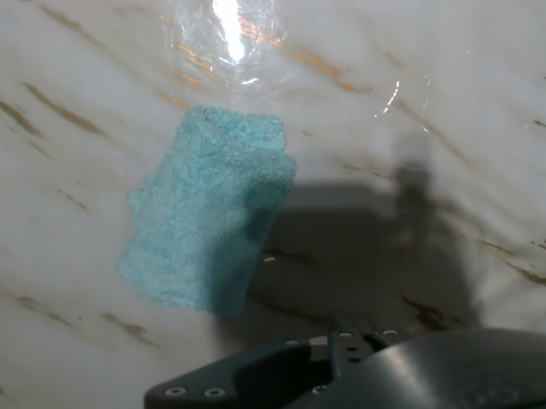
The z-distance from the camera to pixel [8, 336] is 17.0 in.
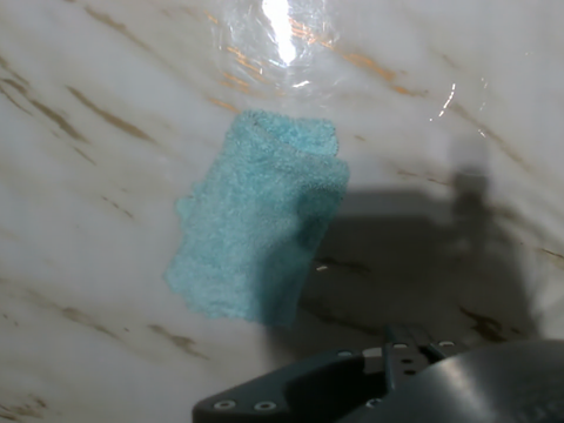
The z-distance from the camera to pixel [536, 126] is 15.8 in.
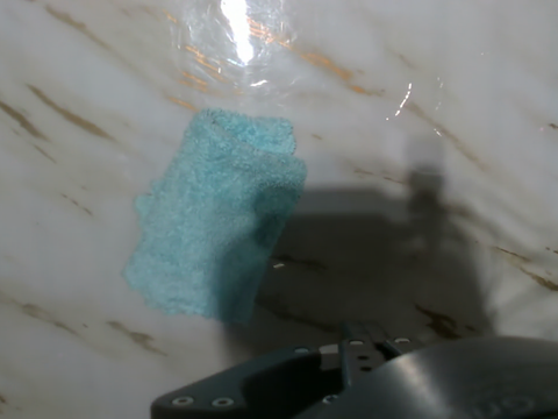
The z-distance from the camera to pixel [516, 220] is 17.0 in.
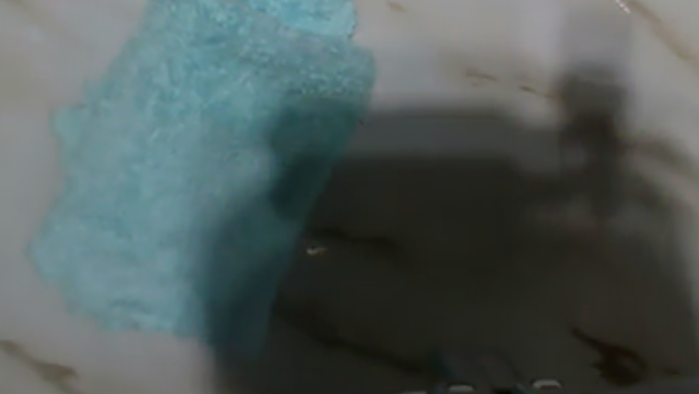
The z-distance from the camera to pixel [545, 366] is 17.8 in.
